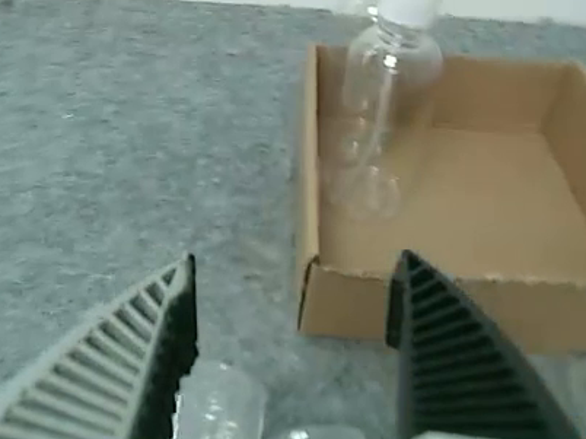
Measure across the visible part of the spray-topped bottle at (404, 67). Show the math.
Actual size ~ 4.3 cm
Edges: (348, 59), (438, 73)
Size in pixels = sqrt((438 - 348)**2 + (73 - 59)**2) = 91 px
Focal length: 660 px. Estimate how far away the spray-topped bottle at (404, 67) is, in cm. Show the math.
Distance = focal length * actual size / size in pixels = 660 * 4.3 / 91 = 31.2 cm
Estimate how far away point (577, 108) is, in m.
0.354
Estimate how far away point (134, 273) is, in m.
0.297
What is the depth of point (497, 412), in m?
0.084
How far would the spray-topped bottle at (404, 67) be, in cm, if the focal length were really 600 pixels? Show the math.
Distance = focal length * actual size / size in pixels = 600 * 4.3 / 91 = 28.4 cm
